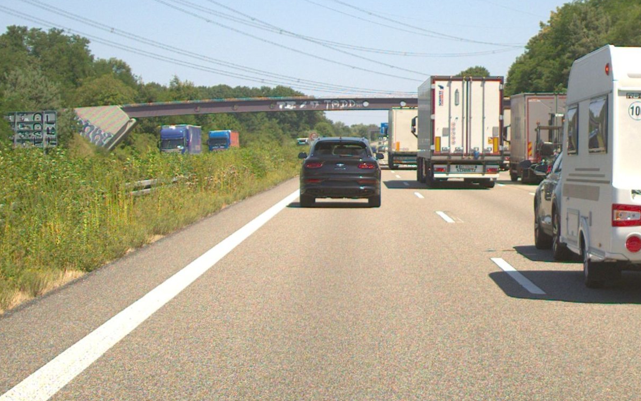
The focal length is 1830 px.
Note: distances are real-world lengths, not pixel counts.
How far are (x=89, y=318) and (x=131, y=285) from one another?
3.67 m

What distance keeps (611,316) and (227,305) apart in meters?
3.62

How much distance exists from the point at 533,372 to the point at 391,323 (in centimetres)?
342

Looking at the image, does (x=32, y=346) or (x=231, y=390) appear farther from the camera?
(x=32, y=346)

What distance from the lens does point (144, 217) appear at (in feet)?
95.5

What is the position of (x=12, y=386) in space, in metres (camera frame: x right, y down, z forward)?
(-1.94, 1.16, 11.59)

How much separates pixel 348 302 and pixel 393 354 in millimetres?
4295

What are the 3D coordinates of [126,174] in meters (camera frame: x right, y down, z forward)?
(-3.44, -0.45, 32.49)

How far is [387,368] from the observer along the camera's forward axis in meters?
12.6

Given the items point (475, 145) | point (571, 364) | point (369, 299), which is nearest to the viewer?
point (571, 364)

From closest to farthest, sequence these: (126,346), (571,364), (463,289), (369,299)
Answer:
1. (571,364)
2. (126,346)
3. (369,299)
4. (463,289)

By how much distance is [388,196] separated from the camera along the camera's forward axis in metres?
43.7

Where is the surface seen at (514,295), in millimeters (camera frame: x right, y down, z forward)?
(1960, 956, 18502)

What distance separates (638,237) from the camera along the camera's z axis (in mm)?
16430

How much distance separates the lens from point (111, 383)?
38.4 feet

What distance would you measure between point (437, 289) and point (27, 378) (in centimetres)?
803

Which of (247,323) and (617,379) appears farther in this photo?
(247,323)

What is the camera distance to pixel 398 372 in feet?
40.5

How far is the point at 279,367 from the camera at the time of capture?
1259 centimetres

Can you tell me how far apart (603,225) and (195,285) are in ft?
14.4

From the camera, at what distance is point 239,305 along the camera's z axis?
681 inches

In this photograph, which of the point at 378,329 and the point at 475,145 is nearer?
the point at 378,329

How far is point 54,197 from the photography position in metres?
24.5
